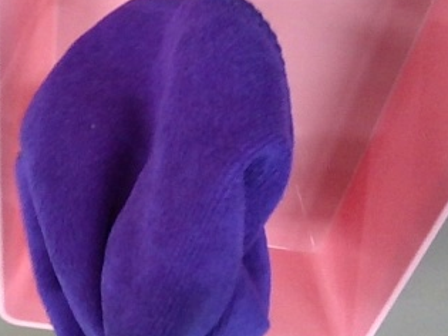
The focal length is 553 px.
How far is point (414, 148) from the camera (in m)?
0.328
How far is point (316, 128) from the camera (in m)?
0.379
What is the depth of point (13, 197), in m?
0.316
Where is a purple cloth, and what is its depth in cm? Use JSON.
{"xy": [158, 208], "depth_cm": 13.7}
